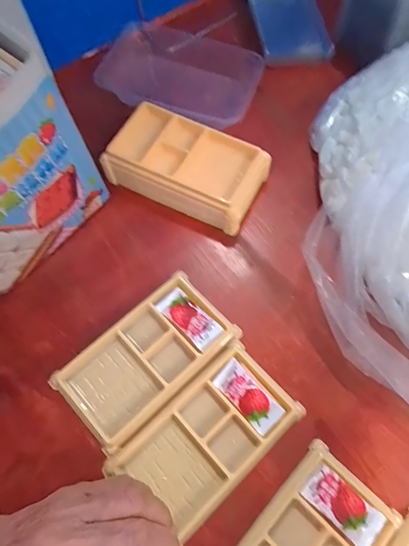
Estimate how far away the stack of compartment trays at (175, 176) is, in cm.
35.6
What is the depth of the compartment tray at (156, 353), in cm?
29.7
